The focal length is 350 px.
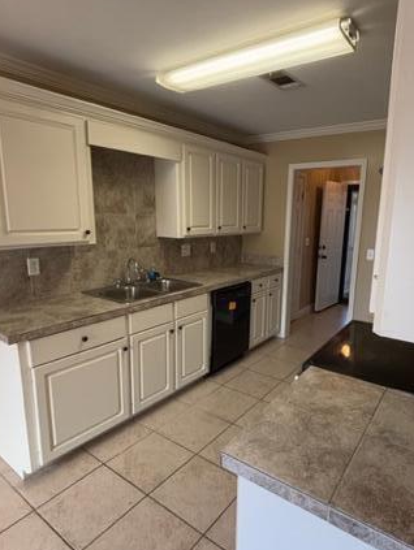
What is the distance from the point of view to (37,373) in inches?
75.6

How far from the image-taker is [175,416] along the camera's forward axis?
8.49ft

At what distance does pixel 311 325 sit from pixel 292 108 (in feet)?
9.31

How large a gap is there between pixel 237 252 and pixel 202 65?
2409 mm

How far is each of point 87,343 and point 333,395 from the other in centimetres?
148

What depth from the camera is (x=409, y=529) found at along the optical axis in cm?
67

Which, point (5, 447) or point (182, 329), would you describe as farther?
point (182, 329)

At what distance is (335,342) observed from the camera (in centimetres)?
171

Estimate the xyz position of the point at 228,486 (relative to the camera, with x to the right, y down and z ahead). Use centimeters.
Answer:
(13, 120, 193)

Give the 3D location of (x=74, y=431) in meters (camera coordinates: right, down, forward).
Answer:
(-0.78, 0.94, 2.13)

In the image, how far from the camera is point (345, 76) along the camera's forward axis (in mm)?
2176

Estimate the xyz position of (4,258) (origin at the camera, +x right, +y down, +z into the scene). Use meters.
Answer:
(-1.24, -0.10, 2.28)

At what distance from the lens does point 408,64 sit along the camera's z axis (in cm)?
56

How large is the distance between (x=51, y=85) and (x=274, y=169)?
2383 mm

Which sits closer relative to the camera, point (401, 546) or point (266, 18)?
point (401, 546)

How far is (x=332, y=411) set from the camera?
3.61 ft

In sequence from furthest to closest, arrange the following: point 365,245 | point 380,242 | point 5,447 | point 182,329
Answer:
point 365,245 > point 182,329 > point 5,447 > point 380,242

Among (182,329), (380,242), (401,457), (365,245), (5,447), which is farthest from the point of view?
(365,245)

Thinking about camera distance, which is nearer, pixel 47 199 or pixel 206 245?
pixel 47 199

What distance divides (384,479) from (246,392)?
7.10 ft

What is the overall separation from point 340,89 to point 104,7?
1618 millimetres

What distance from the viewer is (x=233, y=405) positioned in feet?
8.92

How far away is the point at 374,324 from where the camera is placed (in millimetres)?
656
